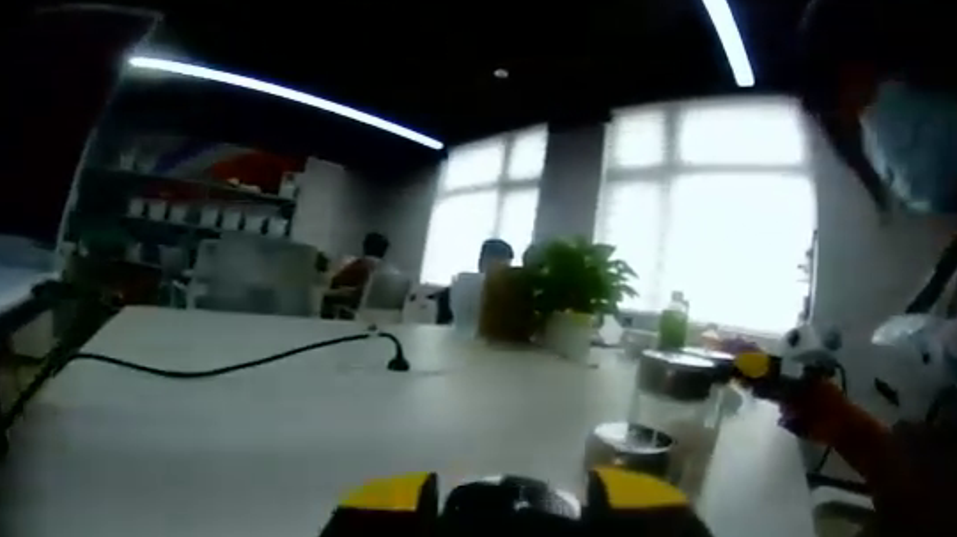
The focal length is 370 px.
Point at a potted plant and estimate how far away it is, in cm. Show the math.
Position in the image: (578, 279)
Opposite edges: (541, 324), (605, 244)
Apparent size = sqrt((605 - 541)^2 + (324 - 244)^2) = 102 px
Physical size: about 32.3 cm
Depth = focal length * physical size / apparent size = 370 * 32.3 / 102 = 117.2 cm
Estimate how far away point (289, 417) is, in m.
0.306
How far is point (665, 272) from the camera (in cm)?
256.2
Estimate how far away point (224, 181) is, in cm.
346.6
